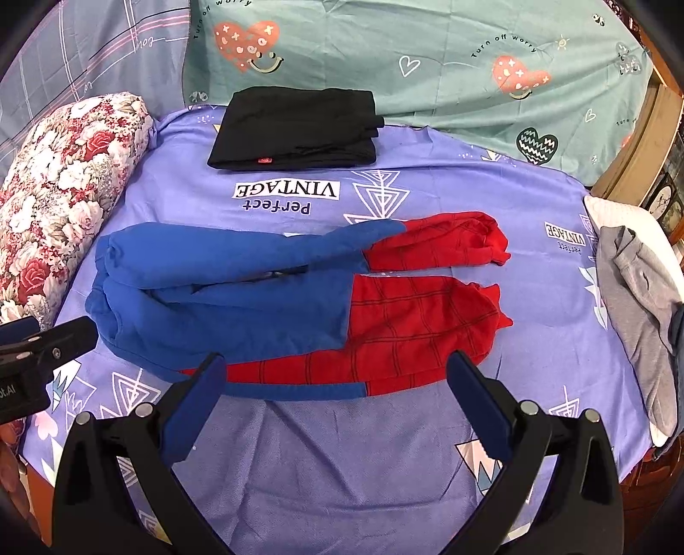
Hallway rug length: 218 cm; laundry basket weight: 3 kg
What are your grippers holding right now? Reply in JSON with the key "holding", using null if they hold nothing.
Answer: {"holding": null}
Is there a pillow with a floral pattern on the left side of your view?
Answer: Yes, there is.
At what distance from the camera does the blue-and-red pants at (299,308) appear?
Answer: Depth: 283 mm.
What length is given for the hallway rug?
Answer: 218 cm
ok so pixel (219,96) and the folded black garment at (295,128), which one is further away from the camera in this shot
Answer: Looks like pixel (219,96).
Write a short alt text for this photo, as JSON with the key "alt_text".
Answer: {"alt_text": "Robot grippers over a bed with a purple sheet, a blue and red garment laid out, and folded black clothing behind it"}
